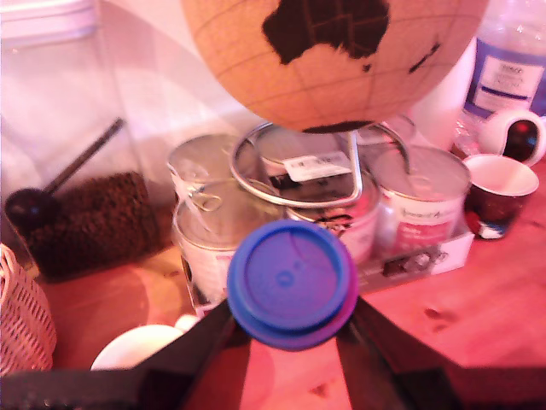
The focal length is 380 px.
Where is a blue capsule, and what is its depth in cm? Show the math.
Position in the image: (292, 283)
Edge pixels: (263, 343), (320, 228)
Size in the image = sqrt((320 - 263)^2 + (343 - 228)^2) = 128 px
Physical size: about 3.1 cm
Depth = focal length * physical size / size in the image = 380 * 3.1 / 128 = 9.2 cm
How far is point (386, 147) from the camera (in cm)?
43.6
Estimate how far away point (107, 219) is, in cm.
43.6
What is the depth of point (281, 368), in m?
0.366
